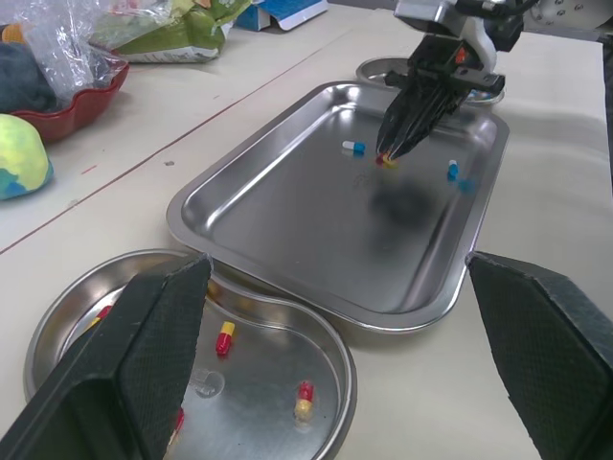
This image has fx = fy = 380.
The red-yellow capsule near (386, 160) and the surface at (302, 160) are 8.0 cm apart.
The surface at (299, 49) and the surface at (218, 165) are 36.4 cm apart.
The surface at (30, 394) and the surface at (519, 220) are 33.3 cm apart.
